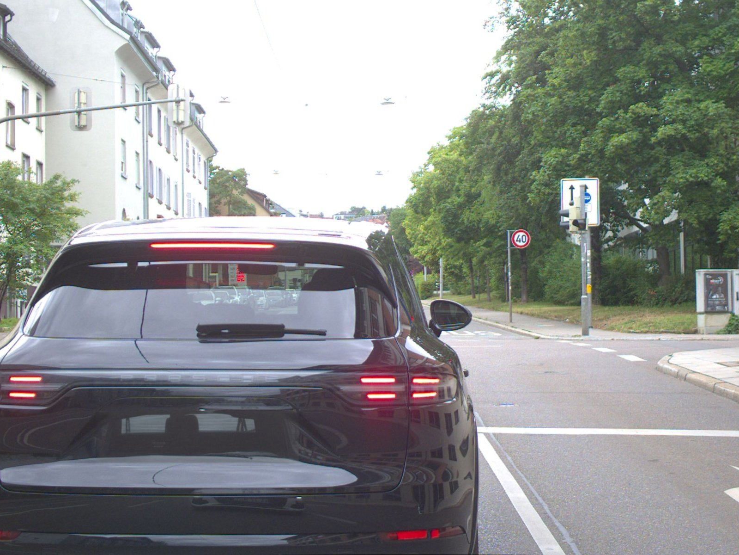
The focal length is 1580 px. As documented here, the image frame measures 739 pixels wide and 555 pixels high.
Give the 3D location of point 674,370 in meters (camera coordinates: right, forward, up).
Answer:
(4.15, 21.50, -1.26)

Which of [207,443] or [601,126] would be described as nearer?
[207,443]

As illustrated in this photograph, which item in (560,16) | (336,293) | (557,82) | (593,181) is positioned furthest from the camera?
(557,82)

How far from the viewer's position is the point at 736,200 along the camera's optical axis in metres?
40.9

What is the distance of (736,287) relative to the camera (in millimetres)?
36454

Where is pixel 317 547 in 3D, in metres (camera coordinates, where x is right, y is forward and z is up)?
(-0.17, 5.31, -0.90)

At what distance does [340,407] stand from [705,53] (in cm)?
3858

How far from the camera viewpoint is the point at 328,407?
5.33 meters

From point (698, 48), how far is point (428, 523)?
37496 mm

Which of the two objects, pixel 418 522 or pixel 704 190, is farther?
pixel 704 190

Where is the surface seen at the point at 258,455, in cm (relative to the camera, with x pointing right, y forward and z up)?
(-37, 529, -59)

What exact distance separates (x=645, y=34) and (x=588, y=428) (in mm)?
30604

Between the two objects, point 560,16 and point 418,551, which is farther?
point 560,16

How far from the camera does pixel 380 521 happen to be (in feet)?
17.3

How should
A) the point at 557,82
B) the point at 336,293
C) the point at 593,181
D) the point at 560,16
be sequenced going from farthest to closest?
1. the point at 557,82
2. the point at 560,16
3. the point at 593,181
4. the point at 336,293

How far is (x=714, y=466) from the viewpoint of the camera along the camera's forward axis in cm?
1184

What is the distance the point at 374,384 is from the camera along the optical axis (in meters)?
5.39

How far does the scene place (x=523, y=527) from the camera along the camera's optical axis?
29.6 ft

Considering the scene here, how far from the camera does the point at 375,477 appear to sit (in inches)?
209

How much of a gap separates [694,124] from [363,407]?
35933 millimetres

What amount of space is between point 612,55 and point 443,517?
3938 centimetres

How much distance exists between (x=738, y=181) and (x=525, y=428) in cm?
3012

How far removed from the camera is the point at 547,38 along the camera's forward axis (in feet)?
175
